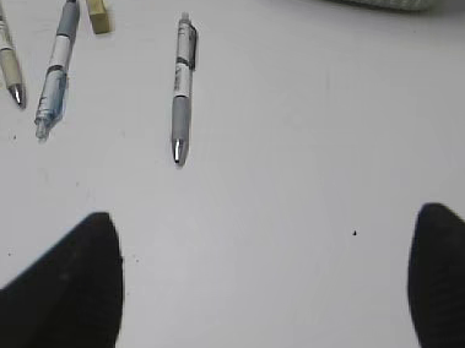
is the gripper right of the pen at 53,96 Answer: Yes
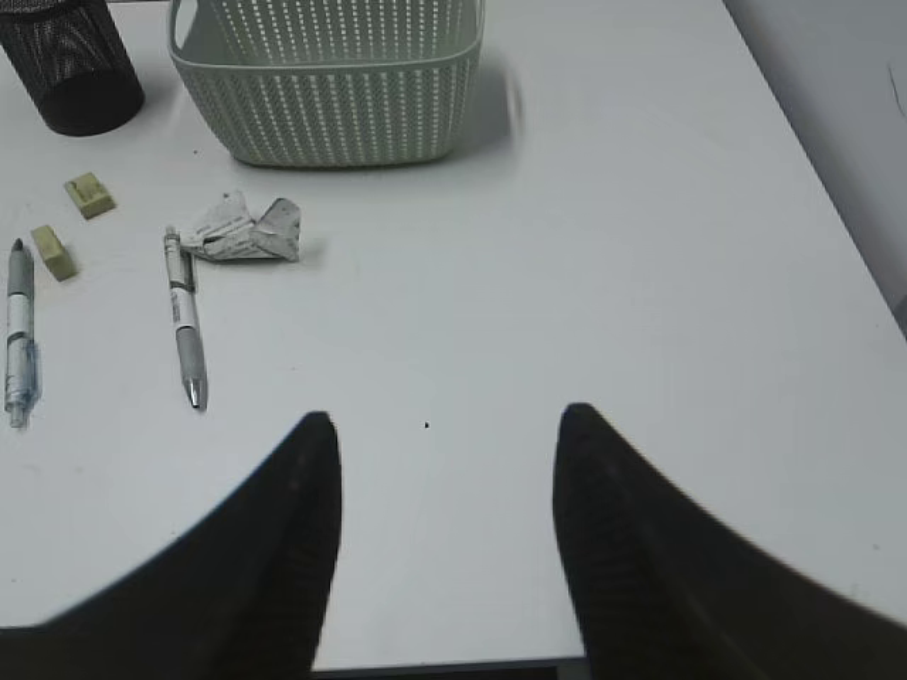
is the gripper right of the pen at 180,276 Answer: Yes
